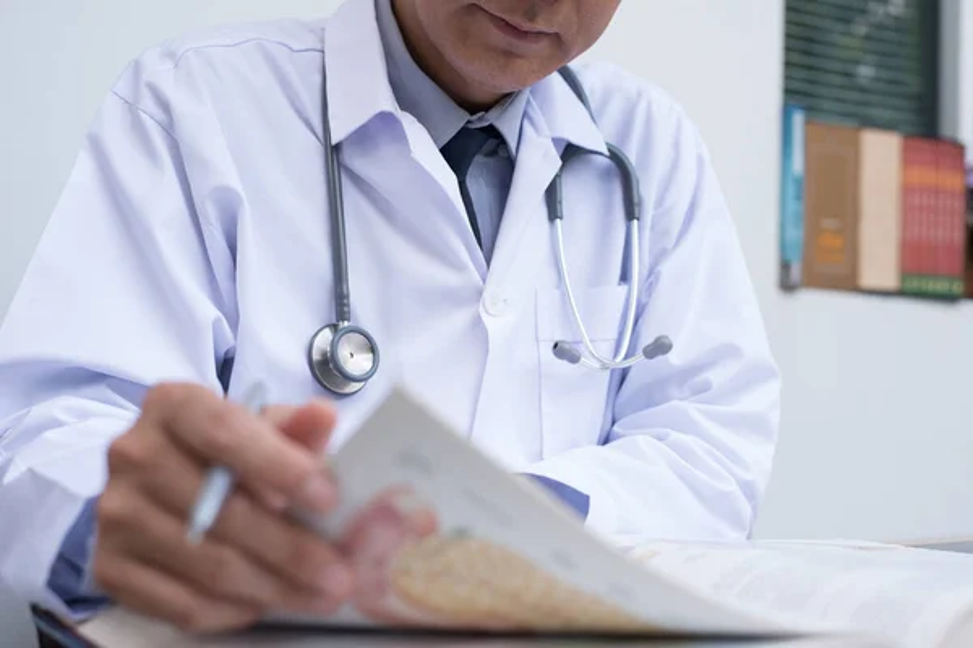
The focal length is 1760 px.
From the lens, point <706, 527> is about one hundred thirty-five centimetres away.
Weighing the book page at pixel <488, 548> against the blue book at pixel <792, 196> for camera distance, the nearer is the book page.
The stethoscope chest piece appears at a camera distance of one hundred thirty-three centimetres.
The image puts the pen at pixel <219, 480> at a depth of ninety centimetres.
The camera is separated from the stethoscope by one hundred thirty-five centimetres.
